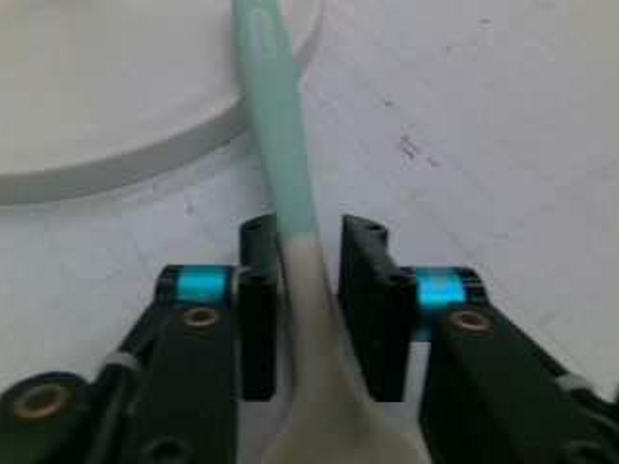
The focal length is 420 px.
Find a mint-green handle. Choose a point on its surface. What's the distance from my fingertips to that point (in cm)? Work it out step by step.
Where the fingertips would meet: at (307, 255), depth ≈ 11.2 cm
Mint-green handle: at (262, 39), depth ≈ 12.5 cm
Forward = object depth − fingertip depth = 12.5 − 11.2 = 1.3 cm
Right of the fingertips ≈ -1.2 cm
Down from the fingertips ≈ -6.4 cm
Distance = √(forward² + right² + down²) = √(1.3² + (-1.2)² + (-6.4)²) = 6.6 cm
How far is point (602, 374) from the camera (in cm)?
10.2
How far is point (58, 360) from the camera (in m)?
0.102
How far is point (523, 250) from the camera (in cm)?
11.9
